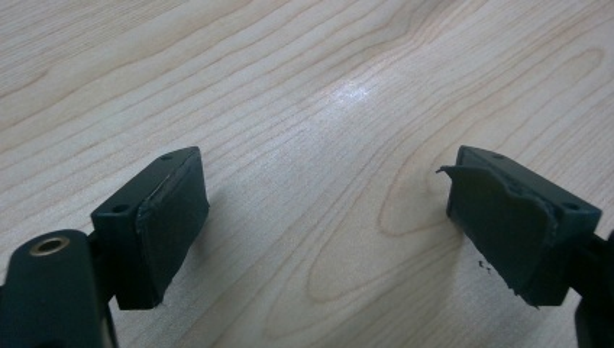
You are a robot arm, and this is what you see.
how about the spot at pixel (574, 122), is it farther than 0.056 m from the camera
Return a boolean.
True
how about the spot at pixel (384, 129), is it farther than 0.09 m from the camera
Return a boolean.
True
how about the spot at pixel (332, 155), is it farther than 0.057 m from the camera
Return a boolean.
True
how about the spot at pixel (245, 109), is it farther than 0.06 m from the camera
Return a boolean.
True
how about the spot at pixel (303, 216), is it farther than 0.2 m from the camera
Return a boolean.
False
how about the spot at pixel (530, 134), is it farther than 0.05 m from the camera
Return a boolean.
True
